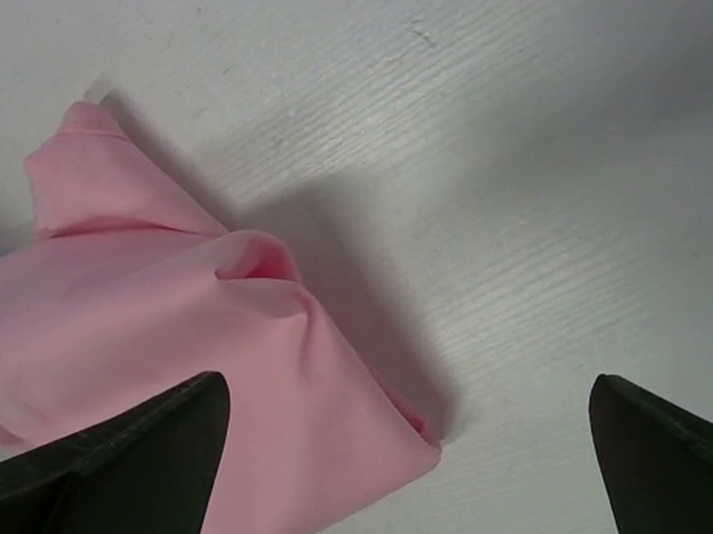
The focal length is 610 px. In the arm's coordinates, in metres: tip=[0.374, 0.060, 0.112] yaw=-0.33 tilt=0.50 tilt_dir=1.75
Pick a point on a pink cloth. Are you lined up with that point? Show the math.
Pink cloth: at (136, 295)
Spot straight below the gripper: (469, 239)
Offset right in the picture ≈ -0.101 m
Offset up in the picture ≈ -0.006 m
Picture right, in the arm's axes = (cos(yaw), sin(yaw)) = (cos(-0.33), sin(-0.33)) = (0.946, -0.324)
Picture up, in the arm's axes = (-sin(yaw), cos(yaw)) = (0.324, 0.946)
Move = offset right * picture right + offset up * picture up = -0.101 * (0.946, -0.324) + (-0.006) * (0.324, 0.946) = (-0.097, 0.027) m
Goal = tip + move = (0.374, 0.060) + (-0.097, 0.027) = (0.277, 0.087) m
Distance to move = sqrt((-0.097)^2 + 0.027^2) = 0.101 m
Lined up (within 0.02 m)? 0.101 >= 0.02, so no
